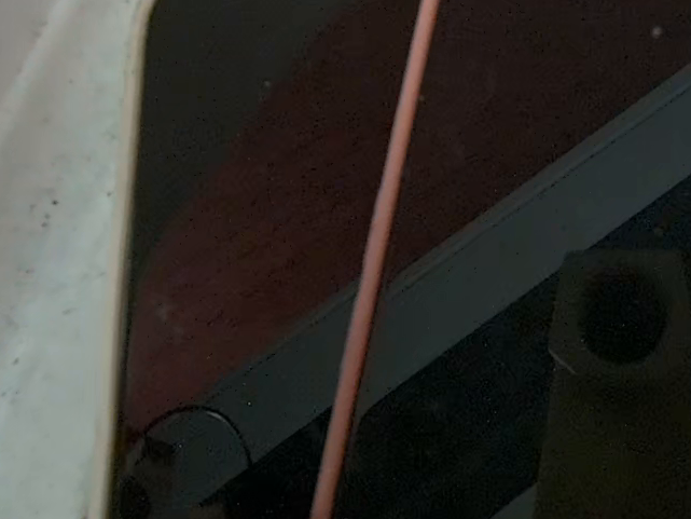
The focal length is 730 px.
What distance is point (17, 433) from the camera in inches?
6.25

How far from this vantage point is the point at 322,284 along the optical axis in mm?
120

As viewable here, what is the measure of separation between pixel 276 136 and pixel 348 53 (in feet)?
0.06

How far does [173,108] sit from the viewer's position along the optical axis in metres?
0.13

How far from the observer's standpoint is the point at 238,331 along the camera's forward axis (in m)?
0.12

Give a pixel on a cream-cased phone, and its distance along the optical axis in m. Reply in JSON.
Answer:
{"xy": [251, 134], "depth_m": 0.126}

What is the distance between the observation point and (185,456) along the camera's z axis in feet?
0.40

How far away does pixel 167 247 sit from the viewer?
13.1 centimetres

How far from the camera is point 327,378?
0.375 feet

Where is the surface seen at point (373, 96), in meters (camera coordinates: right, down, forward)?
(0.005, -0.024, 0.117)

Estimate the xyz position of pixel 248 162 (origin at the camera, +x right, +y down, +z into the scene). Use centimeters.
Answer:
(-1.4, -1.5, 12.6)

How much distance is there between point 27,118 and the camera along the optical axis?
14.8cm
